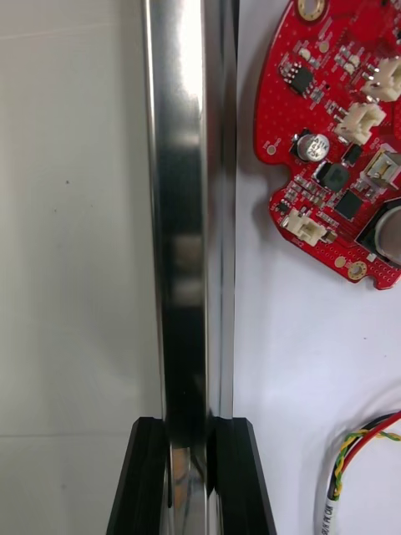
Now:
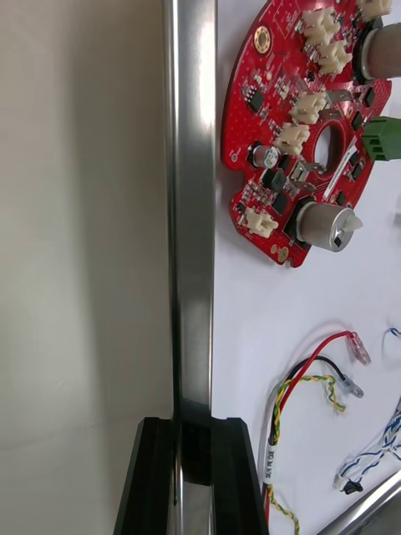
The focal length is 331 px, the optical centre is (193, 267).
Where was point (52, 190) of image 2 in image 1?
out of view
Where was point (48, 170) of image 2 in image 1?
out of view
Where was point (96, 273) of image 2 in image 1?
out of view
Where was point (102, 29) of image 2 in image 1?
out of view
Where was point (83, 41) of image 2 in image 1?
out of view
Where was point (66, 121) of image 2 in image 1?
out of view
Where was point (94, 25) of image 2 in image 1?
out of view
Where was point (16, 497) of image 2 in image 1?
out of view
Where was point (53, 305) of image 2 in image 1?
out of view
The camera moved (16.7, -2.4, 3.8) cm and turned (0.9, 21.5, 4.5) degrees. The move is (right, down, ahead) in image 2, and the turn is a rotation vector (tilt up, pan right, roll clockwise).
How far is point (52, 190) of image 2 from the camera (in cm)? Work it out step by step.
Match in image 1: out of view, so can't triangulate
Estimated depth ≈ 11.2 cm
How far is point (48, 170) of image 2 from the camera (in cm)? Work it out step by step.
Match in image 1: out of view, so can't triangulate
Estimated depth ≈ 11.0 cm
